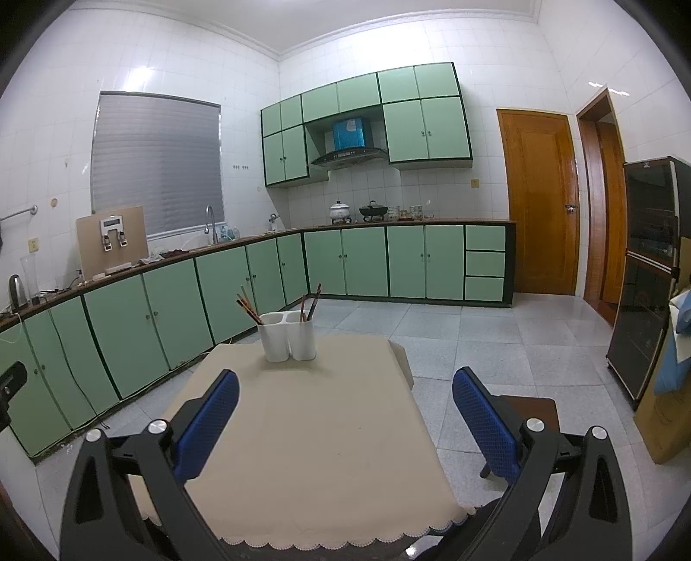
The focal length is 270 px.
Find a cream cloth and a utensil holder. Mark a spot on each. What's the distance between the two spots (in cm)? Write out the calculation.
Cream cloth: at (324, 454), depth ≈ 39.6 cm
Utensil holder: at (274, 334), depth ≈ 67.7 cm
Offset across the image ≈ 22.7 cm
Depth offset = 67.7 − 39.6 = 28.1 cm
Distance = √(offset across the image² + depth offset²) = √(22.7² + 28.1²) = 36.1 cm
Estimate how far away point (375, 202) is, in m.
2.751
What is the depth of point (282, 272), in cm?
254.0
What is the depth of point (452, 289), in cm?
231.0
